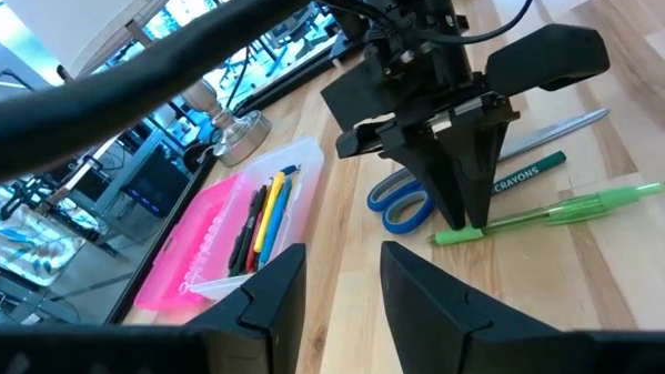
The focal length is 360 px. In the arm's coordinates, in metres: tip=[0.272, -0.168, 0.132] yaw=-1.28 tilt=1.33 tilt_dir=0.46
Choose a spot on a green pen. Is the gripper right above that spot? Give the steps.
Green pen: at (584, 206)
Where the gripper would land: below the picture
Gap right in the picture: about 0.100 m
Gap up in the picture: about 0.102 m
Picture right, in the arm's axes = (cos(yaw), sin(yaw)) = (cos(-1.28), sin(-1.28)) = (0.287, -0.958)
Picture up, in the arm's axes = (-sin(yaw), cos(yaw)) = (0.958, 0.287)
Move = gap right * picture right + gap up * picture up = 0.100 * (0.287, -0.958) + 0.102 * (0.958, 0.287) = (0.126, -0.067) m
Target = tip + move = (0.272, -0.168) + (0.126, -0.067) = (0.398, -0.235) m
Distance to move = sqrt(0.126^2 + (-0.067)^2) = 0.143 m
Lined up (within 0.02 m)? 0.143 >= 0.02, so no
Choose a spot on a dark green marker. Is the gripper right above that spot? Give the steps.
Dark green marker: at (550, 161)
Where the gripper would land: below the picture
Gap right in the picture: about 0.104 m
Gap up in the picture: about 0.149 m
Picture right, in the arm's axes = (cos(yaw), sin(yaw)) = (cos(-1.28), sin(-1.28)) = (0.287, -0.958)
Picture up, in the arm's axes = (-sin(yaw), cos(yaw)) = (0.958, 0.287)
Move = gap right * picture right + gap up * picture up = 0.104 * (0.287, -0.958) + 0.149 * (0.958, 0.287) = (0.173, -0.057) m
Target = tip + move = (0.272, -0.168) + (0.173, -0.057) = (0.445, -0.225) m
Distance to move = sqrt(0.173^2 + (-0.057)^2) = 0.182 m
Lined up (within 0.02 m)? 0.182 >= 0.02, so no
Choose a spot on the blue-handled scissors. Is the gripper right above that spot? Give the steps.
Blue-handled scissors: at (400, 192)
Where the gripper would land: below the picture
Gap right in the picture: about -0.006 m
Gap up in the picture: about 0.193 m
Picture right, in the arm's axes = (cos(yaw), sin(yaw)) = (cos(-1.28), sin(-1.28)) = (0.287, -0.958)
Picture up, in the arm's axes = (-sin(yaw), cos(yaw)) = (0.958, 0.287)
Move = gap right * picture right + gap up * picture up = -0.006 * (0.287, -0.958) + 0.193 * (0.958, 0.287) = (0.183, 0.061) m
Target = tip + move = (0.272, -0.168) + (0.183, 0.061) = (0.455, -0.107) m
Distance to move = sqrt(0.183^2 + 0.061^2) = 0.193 m
Lined up (within 0.02 m)? 0.193 >= 0.02, so no
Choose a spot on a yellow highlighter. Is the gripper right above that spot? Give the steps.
Yellow highlighter: at (279, 179)
Where the gripper would land: below the picture
Gap right in the picture: about -0.152 m
Gap up in the picture: about 0.328 m
Picture right, in the arm's axes = (cos(yaw), sin(yaw)) = (cos(-1.28), sin(-1.28)) = (0.287, -0.958)
Picture up, in the arm's axes = (-sin(yaw), cos(yaw)) = (0.958, 0.287)
Move = gap right * picture right + gap up * picture up = -0.152 * (0.287, -0.958) + 0.328 * (0.958, 0.287) = (0.271, 0.240) m
Target = tip + move = (0.272, -0.168) + (0.271, 0.240) = (0.543, 0.072) m
Distance to move = sqrt(0.271^2 + 0.240^2) = 0.362 m
Lined up (within 0.02 m)? 0.362 >= 0.02, so no
